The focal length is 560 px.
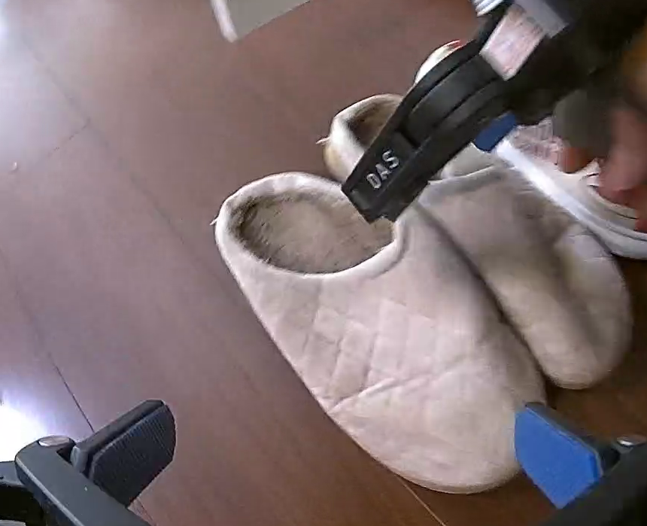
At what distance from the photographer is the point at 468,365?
326 mm

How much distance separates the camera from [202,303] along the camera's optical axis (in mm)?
447

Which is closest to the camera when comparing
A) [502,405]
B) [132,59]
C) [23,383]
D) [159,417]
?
[159,417]

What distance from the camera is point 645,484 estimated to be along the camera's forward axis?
7.6 cm

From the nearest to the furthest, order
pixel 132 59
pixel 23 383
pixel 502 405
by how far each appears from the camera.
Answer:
1. pixel 502 405
2. pixel 23 383
3. pixel 132 59

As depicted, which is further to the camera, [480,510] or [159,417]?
[480,510]

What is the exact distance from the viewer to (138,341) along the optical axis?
436 mm

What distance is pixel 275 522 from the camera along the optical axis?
0.355 meters

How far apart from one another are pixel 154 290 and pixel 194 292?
36 mm

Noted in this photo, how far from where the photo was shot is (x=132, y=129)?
559 mm

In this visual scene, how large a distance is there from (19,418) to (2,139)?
355mm

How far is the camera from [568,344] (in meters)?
0.342

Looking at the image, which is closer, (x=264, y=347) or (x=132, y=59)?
(x=264, y=347)

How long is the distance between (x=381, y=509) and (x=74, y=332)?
0.290 m

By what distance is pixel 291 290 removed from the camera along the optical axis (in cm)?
31.6

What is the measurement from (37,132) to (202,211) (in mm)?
266

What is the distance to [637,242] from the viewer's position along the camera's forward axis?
38.4 cm

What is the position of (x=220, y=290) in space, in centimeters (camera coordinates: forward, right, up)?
(45.1, -8.3, -2.2)

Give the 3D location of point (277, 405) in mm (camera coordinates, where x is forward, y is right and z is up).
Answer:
(398, -33, -103)

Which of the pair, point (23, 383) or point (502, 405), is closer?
point (502, 405)

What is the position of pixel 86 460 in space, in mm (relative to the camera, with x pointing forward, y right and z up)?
(101, -48, -39)

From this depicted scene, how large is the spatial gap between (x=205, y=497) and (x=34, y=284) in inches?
10.29

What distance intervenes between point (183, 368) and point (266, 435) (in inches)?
3.39
